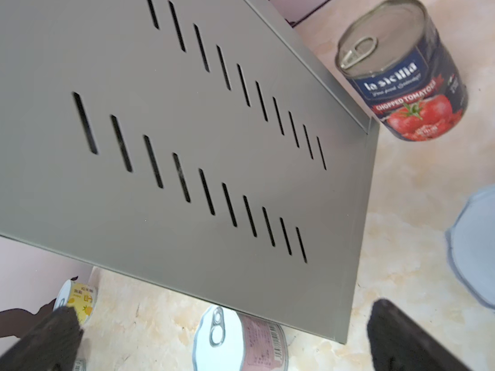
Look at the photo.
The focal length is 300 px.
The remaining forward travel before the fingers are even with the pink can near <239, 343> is 11cm.
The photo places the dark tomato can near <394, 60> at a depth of 23cm.
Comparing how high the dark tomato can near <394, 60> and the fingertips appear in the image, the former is higher.
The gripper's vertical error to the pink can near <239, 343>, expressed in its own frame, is 18cm down.
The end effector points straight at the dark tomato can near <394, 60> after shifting 13cm right and 4cm up.
